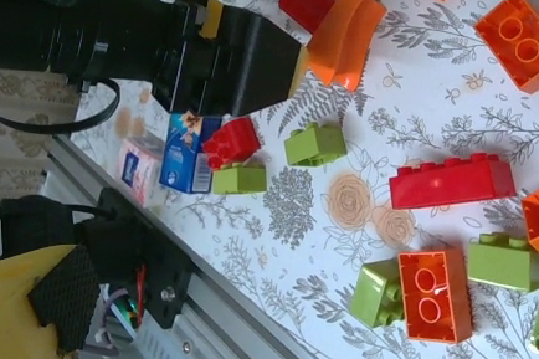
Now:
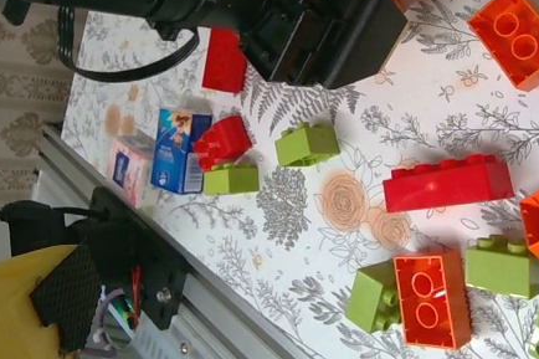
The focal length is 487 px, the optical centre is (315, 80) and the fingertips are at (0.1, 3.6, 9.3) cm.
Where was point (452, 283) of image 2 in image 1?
[455, 280]
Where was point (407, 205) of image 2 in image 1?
[412, 203]
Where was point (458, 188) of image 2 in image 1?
[461, 186]
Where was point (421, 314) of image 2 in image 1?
[424, 309]
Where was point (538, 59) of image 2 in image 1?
out of view
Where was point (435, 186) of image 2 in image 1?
[439, 184]
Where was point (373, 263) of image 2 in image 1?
[377, 261]
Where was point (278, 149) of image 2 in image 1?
[287, 149]
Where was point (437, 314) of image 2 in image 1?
[439, 309]
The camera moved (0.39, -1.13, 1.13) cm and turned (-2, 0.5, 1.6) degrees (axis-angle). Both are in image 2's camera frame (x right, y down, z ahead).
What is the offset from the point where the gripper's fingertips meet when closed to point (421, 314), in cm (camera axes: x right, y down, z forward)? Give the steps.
In image 1: (424, 309)
Lens distortion: small
With the camera's turn undone = (424, 309) rotated by (2, -0.5, -1.6) degrees = (424, 285)
Disparity in y = 285 − 314 = -29 px
Pixels from centre = 285 − 80 = 205 px
Depth = (focal length × move down − pixels from centre × move ahead) / disparity = (487 × (-1.13) − 205 × 1.13) / (-29) = (-550.31 − 231.65) / (-29) = -781.96 / (-29) = 27.0 cm
Right of the camera ≈ 6.0 cm
Down from the camera ≈ 13.1 cm
Offset = (right, down, depth) − fingertips = (6.0, 13.1, 27.0) − (0.1, 3.6, 9.3) = (5.9, 9.5, 17.7) cm
Between the fingers? no
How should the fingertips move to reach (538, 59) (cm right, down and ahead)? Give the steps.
In image 1: out of view, so can't triangulate
Depth ≈ 24.5 cm
Right of the camera = (x − centre x) × depth / focal length = (538 − 315) × 24.5 / 487 = 11.2 cm
Down from the camera = (y − centre y) × depth / focal length = (59 − 80) × 24.5 / 487 = -1.1 cm
Offset = (right, down, depth) − fingertips = (11.2, -1.1, 24.5) − (0.1, 3.6, 9.3) = (11.1, -4.7, 15.2) cm
Between the fingers? no
